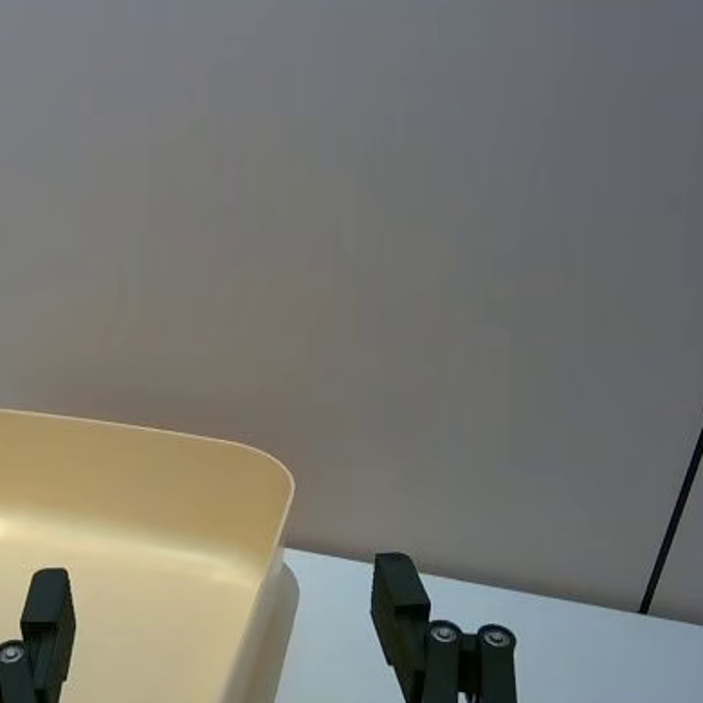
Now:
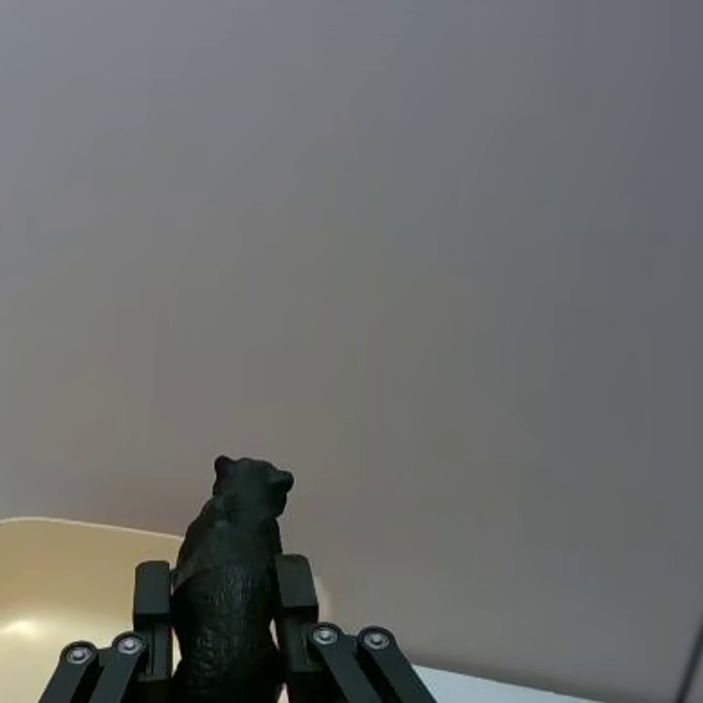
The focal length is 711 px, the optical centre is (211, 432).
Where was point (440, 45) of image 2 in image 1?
out of view
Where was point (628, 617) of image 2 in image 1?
[600, 510]
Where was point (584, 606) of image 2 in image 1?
[557, 499]
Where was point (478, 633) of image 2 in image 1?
[448, 532]
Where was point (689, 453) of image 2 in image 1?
[666, 330]
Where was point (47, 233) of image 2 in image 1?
[9, 100]
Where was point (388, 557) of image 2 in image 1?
[358, 451]
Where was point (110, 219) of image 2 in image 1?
[75, 83]
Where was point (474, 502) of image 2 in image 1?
[447, 388]
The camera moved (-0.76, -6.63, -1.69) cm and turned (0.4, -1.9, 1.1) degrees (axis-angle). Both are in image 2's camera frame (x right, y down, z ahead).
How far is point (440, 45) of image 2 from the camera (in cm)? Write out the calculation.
Match in image 1: out of view, so can't triangulate
Estimated depth ≈ 33.7 cm
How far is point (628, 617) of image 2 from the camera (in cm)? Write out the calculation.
Match in image 1: (600, 510)
Lens distortion: small
Without the rotation = (600, 510) rotated by (-0.4, 1.9, -1.1) degrees = (633, 509)
Parallax in y = 509 - 617 = -108 px
Pixels from centre = 509 - 432 = 77 px
Depth = (focal length * move down - pixels from centre * move ahead) / parallax = (711 * (-6.63) - 77 * (-1.69)) / (-108) = (-4713.93 - (-130.13)) / (-108) = -4583.8 / (-108) = 42.4 cm
